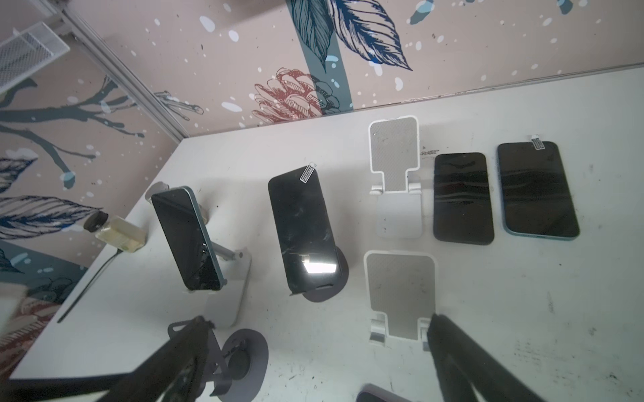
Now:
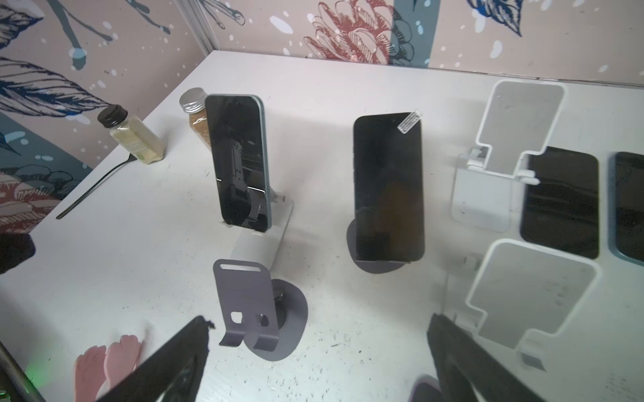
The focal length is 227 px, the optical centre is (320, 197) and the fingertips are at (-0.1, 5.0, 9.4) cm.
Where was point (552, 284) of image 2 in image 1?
[413, 278]
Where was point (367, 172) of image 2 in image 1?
[285, 220]
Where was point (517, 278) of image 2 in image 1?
[390, 279]
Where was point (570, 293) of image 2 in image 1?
[427, 281]
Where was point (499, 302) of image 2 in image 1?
[389, 303]
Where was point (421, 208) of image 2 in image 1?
[331, 237]
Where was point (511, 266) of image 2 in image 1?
[382, 271]
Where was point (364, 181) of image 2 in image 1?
[284, 227]
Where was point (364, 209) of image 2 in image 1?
[288, 250]
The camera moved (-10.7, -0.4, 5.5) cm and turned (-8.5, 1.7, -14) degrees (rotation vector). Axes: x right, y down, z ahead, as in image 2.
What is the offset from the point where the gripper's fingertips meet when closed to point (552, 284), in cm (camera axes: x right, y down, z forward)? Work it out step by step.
Same point in image 1: (413, 278)
Lens distortion: small
Corrected for the turn = (413, 278) rotated by (8.5, -1.7, 14) degrees = (384, 259)
Parallax in x = 384 - 552 = -168 px
Pixels from centre = 384 - 320 = 64 px
Depth = (focal length * move right - pixels from centre * move ahead) / parallax = (227 * (-10.7) - 64 * 5.5) / (-168) = (-2428.9 - 352) / (-168) = -2780.9 / (-168) = 16.6 cm
Right of the camera: about 17.1 cm
Down from the camera: about 6.0 cm
Offset = (right, down, depth) - fingertips = (17.1, 6.0, 16.6) - (-0.1, 5.0, 9.4) = (17.2, 1.0, 7.2) cm
Between the fingers? no
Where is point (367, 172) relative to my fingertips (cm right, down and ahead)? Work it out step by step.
Same point in image 1: (285, 220)
Lens distortion: small
Corrected for the turn = (285, 220) rotated by (8.5, -1.7, 14) degrees = (278, 177)
Parallax in x = 278 - 367 = -89 px
Pixels from centre = 278 - 320 = -42 px
Depth = (focal length * move right - pixels from centre * move ahead) / parallax = (227 * (-10.7) - (-42) * 5.5) / (-89) = (-2428.9 - (-231)) / (-89) = -2197.9 / (-89) = 24.7 cm
Right of the camera: about 5.0 cm
Down from the camera: about -2.5 cm
Offset = (right, down, depth) - fingertips = (5.0, -2.5, 24.7) - (-0.1, 5.0, 9.4) = (5.1, -7.5, 15.3) cm
Between the fingers? no
